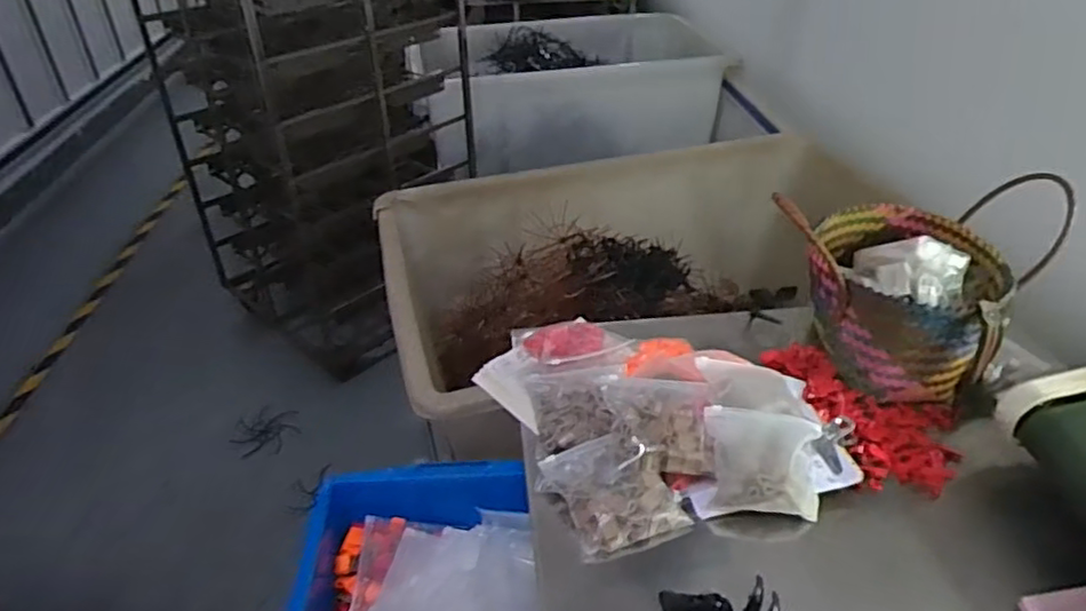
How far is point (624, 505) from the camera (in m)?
0.840
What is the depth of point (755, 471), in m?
0.860
